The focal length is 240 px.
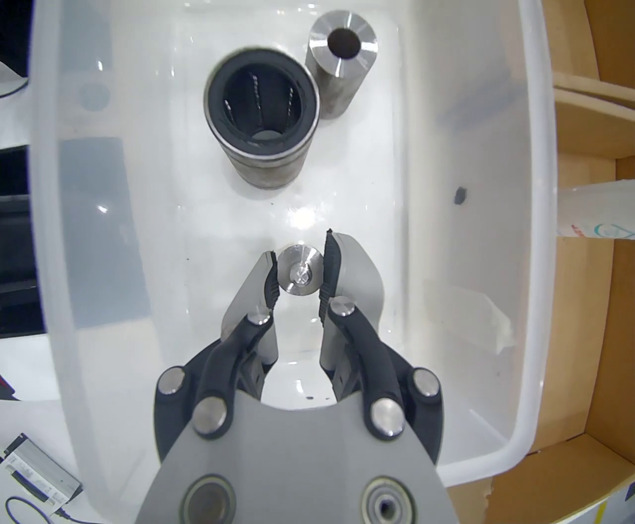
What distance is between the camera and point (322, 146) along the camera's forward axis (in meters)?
0.176

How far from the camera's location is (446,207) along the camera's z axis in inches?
5.80

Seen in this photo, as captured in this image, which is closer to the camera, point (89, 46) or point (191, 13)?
point (89, 46)

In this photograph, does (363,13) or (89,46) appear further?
(363,13)

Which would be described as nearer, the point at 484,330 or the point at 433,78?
the point at 484,330

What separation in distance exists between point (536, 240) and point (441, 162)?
3.08 inches

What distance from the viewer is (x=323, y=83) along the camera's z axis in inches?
5.22

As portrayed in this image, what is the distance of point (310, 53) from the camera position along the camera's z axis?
0.123 metres

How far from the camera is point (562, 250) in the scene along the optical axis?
7.98 inches

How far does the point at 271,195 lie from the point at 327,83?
79 millimetres

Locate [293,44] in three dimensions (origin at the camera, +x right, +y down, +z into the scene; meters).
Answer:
(-0.009, -0.153, 0.166)

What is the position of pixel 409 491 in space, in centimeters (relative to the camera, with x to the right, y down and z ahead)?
(2.1, 4.8, 4.5)

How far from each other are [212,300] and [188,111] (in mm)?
136

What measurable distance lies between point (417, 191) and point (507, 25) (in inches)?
4.04

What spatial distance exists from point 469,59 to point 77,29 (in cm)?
18.2

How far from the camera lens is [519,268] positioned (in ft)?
0.332

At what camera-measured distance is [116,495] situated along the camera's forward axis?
0.310 feet

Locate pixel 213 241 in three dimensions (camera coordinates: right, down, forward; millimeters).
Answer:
(-68, -9, 174)

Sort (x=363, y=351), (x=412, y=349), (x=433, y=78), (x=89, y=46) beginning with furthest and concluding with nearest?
1. (x=412, y=349)
2. (x=433, y=78)
3. (x=89, y=46)
4. (x=363, y=351)

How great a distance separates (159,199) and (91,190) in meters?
0.063

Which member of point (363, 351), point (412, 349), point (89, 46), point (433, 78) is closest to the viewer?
point (363, 351)

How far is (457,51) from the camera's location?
12.4 cm

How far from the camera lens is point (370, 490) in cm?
4.5
